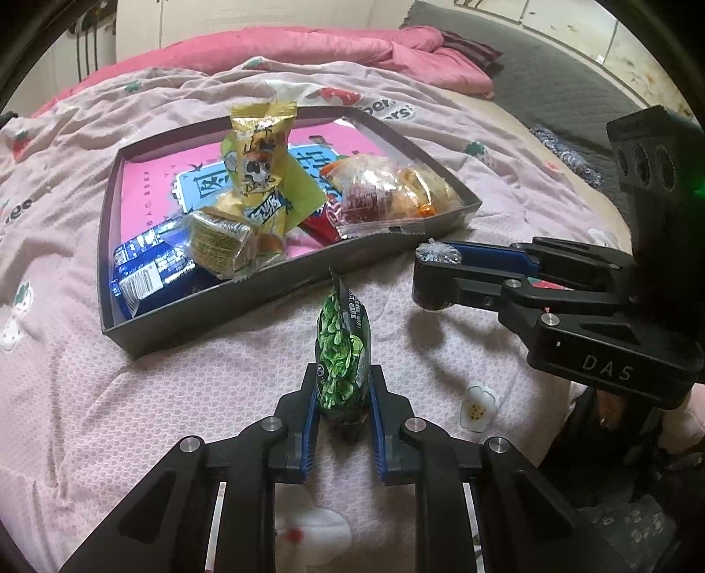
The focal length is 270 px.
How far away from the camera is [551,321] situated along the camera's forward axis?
7.1cm

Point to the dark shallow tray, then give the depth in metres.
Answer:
(211, 307), 0.127 metres

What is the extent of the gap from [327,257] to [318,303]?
0.097 ft

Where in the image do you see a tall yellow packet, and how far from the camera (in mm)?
(260, 172), 135 mm

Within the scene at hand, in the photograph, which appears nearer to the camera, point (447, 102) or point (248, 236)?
point (248, 236)

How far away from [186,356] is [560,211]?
1.627 feet

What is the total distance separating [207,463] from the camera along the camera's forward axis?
6.1cm

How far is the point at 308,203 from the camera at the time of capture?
0.544 feet

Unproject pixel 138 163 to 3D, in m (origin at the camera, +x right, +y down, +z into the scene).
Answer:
(-0.219, -0.145, 0.194)

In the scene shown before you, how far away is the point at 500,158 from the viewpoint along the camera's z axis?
344 millimetres

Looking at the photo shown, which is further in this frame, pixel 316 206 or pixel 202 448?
pixel 316 206

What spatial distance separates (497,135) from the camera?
428 mm

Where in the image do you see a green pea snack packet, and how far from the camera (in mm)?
[343,352], 100 mm

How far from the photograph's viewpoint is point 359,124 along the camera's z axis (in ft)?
1.006

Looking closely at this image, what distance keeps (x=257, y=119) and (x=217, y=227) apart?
7.6 cm

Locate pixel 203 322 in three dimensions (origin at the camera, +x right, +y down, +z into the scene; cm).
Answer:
(-7.7, 1.1, 13.3)

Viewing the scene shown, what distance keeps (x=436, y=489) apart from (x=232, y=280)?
0.387ft

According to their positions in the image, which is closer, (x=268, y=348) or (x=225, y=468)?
(x=225, y=468)

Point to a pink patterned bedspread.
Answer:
(131, 396)

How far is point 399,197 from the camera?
168mm

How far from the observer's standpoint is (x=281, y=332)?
0.489ft
